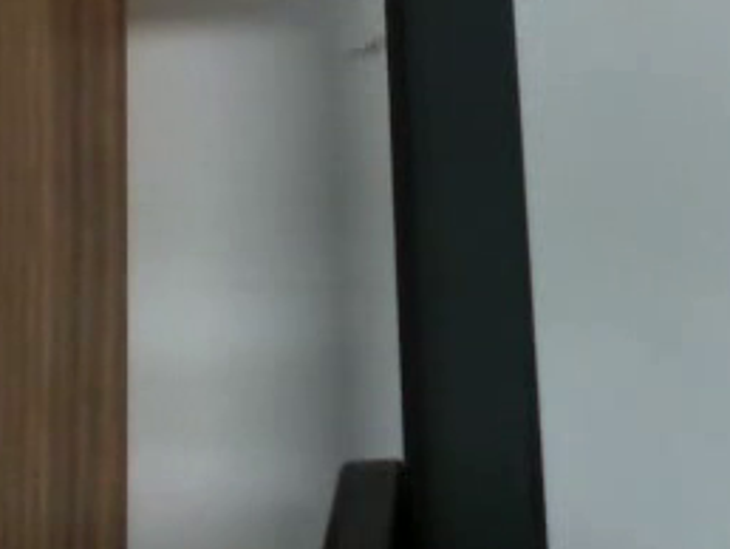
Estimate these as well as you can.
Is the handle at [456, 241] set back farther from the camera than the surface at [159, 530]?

no

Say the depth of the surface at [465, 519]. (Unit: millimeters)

approx. 159 mm

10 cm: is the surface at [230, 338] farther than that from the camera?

yes

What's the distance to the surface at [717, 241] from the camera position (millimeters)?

approx. 251 mm

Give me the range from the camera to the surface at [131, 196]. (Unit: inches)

approx. 10.1 in

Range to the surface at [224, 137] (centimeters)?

approx. 25.7 cm

